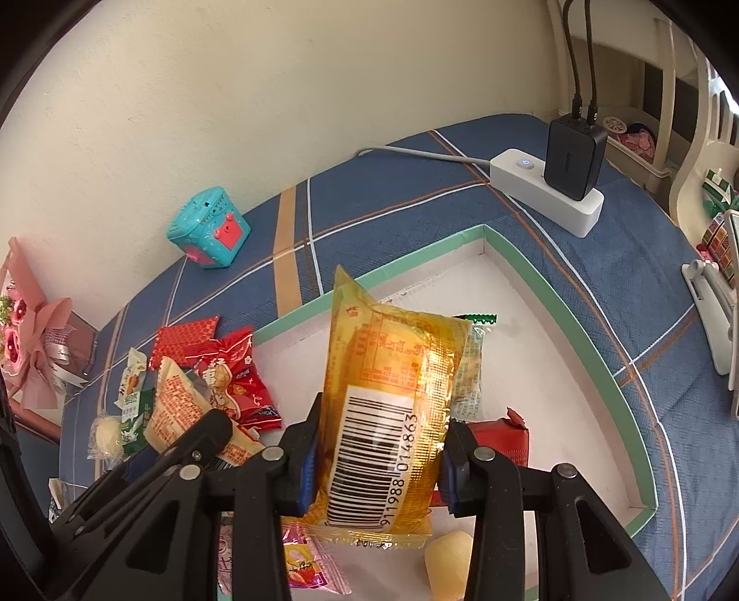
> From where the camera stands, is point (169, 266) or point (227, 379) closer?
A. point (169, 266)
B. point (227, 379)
B
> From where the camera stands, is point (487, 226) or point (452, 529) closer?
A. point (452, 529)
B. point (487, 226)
A
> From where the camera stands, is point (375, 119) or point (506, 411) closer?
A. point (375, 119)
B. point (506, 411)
B
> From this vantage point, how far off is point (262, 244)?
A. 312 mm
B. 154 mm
A
